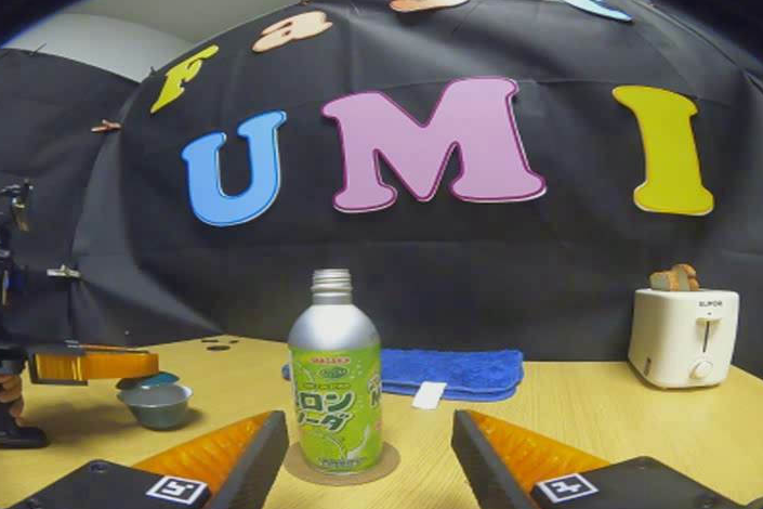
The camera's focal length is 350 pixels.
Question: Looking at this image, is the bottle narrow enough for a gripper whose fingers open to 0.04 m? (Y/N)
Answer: N

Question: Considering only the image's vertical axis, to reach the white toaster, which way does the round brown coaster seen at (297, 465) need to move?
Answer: Up

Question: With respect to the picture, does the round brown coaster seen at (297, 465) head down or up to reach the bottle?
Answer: Up

